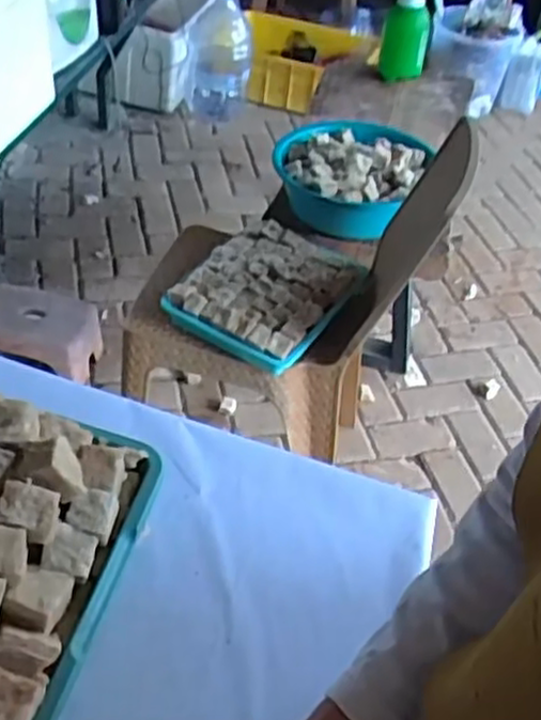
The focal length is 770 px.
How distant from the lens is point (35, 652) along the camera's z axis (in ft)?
1.54

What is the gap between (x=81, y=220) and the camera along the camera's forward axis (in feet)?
7.46

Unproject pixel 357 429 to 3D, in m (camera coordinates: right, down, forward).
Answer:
(0.203, 0.165, 1.820)

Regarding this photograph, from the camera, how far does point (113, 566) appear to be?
542mm

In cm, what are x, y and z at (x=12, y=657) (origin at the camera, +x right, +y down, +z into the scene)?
(-15.8, 18.2, 46.1)

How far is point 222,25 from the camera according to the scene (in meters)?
2.72

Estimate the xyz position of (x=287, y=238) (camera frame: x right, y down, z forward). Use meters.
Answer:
(0.031, -0.233, 1.497)

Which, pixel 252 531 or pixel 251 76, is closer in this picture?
pixel 252 531

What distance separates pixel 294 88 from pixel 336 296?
1.61m

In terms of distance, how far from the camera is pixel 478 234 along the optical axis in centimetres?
244.6

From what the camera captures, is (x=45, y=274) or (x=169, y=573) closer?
(x=169, y=573)

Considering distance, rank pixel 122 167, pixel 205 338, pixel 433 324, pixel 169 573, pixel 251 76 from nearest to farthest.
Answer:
1. pixel 169 573
2. pixel 205 338
3. pixel 433 324
4. pixel 122 167
5. pixel 251 76

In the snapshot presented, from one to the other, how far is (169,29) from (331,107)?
817 millimetres

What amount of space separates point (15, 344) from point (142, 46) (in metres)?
1.20

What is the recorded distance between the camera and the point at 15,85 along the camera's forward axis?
1751mm

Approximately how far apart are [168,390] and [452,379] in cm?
70.9

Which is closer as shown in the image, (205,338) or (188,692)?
(188,692)

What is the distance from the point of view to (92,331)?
1.78m

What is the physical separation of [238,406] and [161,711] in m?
1.29

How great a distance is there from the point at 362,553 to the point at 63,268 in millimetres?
1714

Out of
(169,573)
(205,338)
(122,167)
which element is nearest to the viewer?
(169,573)

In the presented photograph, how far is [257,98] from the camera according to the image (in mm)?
2825

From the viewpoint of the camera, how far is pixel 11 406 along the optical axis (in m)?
0.55
